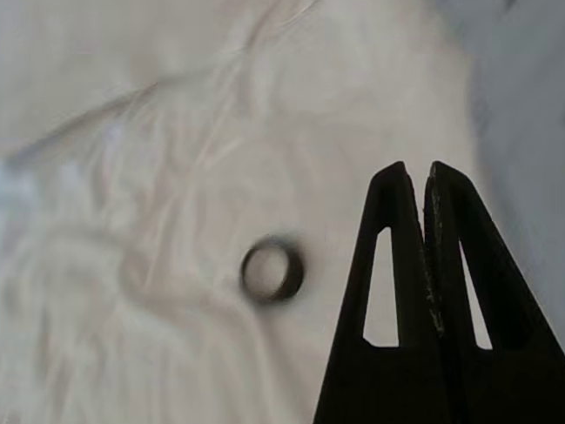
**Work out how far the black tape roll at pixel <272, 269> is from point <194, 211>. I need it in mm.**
~133 mm

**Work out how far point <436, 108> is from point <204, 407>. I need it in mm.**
~303 mm

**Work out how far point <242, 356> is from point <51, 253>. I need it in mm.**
~293 mm

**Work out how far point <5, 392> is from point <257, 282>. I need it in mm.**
~307 mm

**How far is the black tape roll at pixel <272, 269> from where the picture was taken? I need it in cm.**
The depth is 48.1 cm.

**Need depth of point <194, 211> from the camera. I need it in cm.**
57.8 cm or so.

